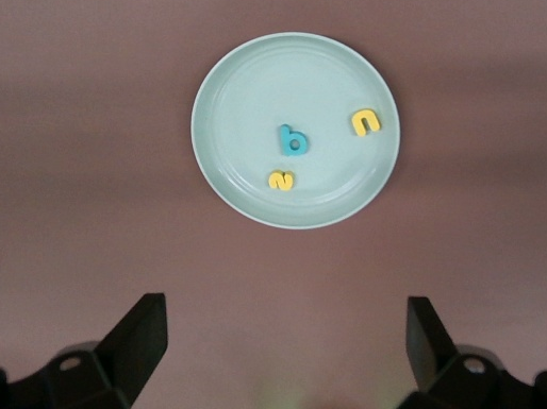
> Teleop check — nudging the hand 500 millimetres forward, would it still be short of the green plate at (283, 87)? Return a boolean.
False
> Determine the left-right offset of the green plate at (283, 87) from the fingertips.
It's 20 millimetres to the left.
